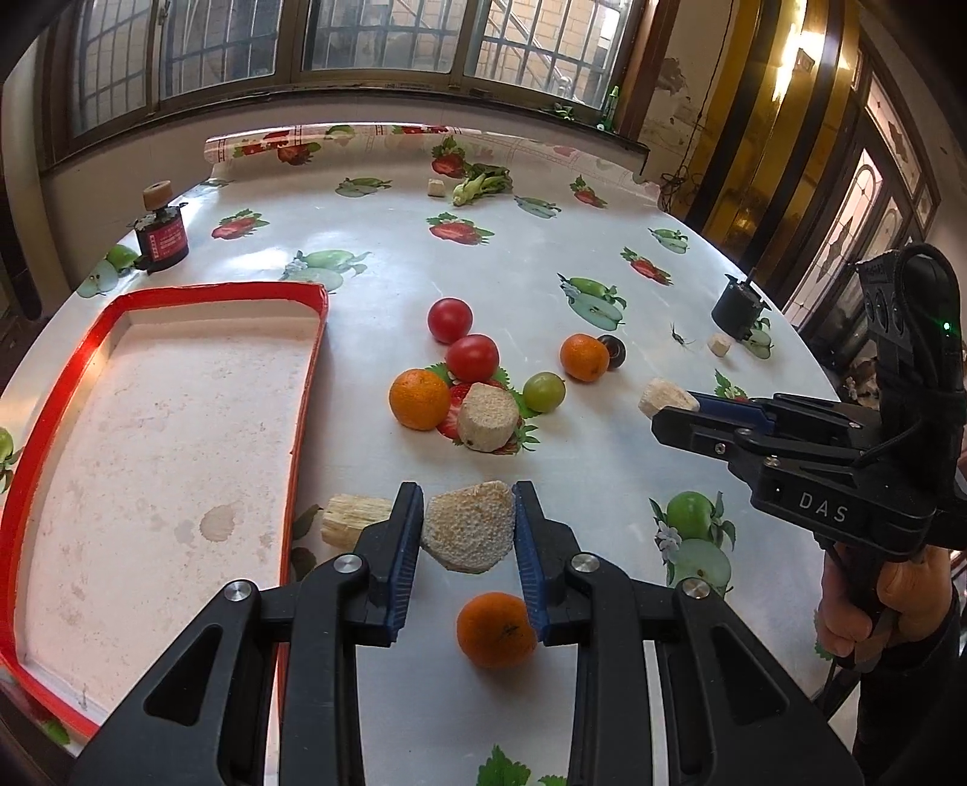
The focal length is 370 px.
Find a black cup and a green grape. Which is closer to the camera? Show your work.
Black cup: at (738, 305), depth: about 35.8 cm
Green grape: at (543, 392), depth: about 22.9 cm
Compare the depths: 22.9 < 35.8
Closer to the camera: green grape
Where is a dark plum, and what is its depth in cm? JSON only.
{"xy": [616, 350], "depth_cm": 27.0}
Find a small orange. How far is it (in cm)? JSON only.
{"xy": [495, 629], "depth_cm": 12.6}
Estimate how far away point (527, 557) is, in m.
0.089
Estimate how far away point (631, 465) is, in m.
0.225
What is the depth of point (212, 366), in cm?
21.3
